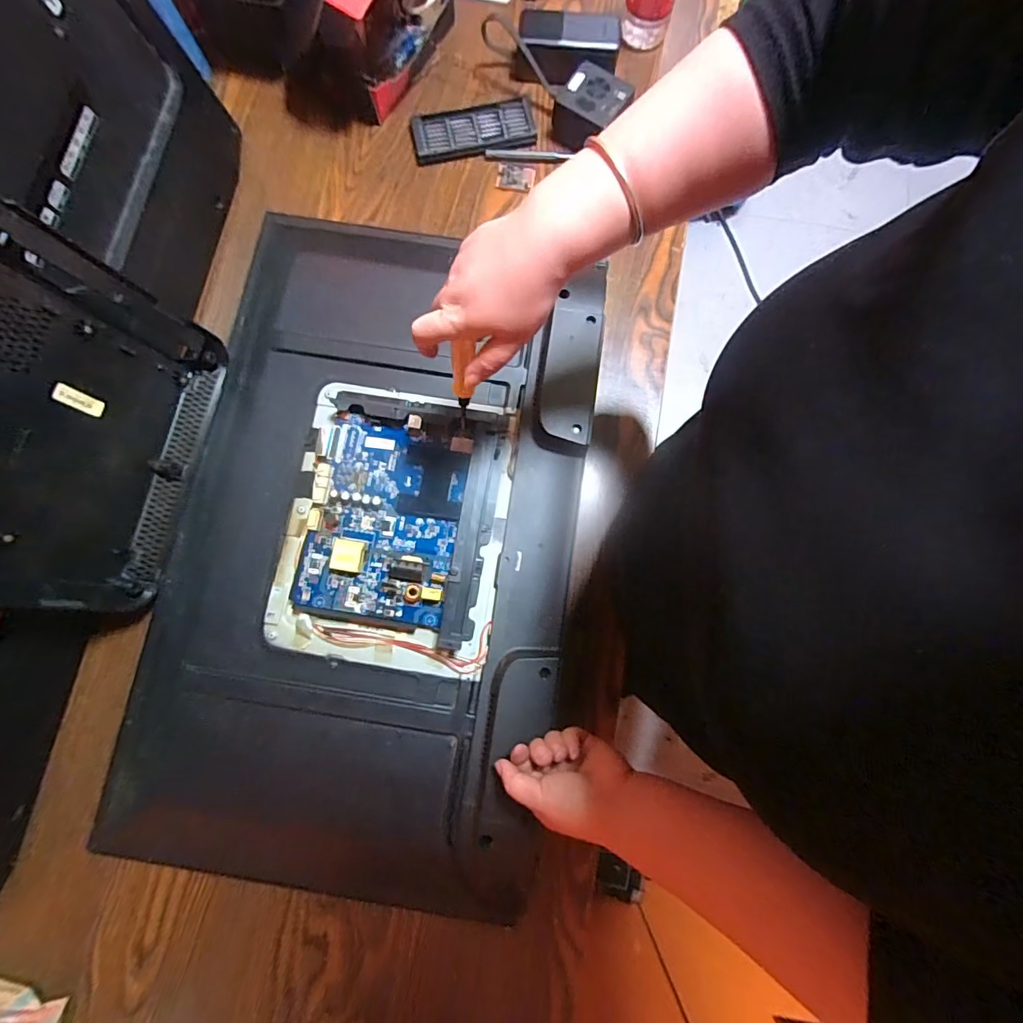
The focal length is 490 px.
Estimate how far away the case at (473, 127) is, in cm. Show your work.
Opposite edges: (412, 143), (534, 121)
Physical span ≈ 15.7 cm
Apparent span = √((534 − 412)² + (143 − 121)²) = 124 px
Depth = focal length × physical span / apparent span = 490 × 15.7 / 124 = 62.0 cm
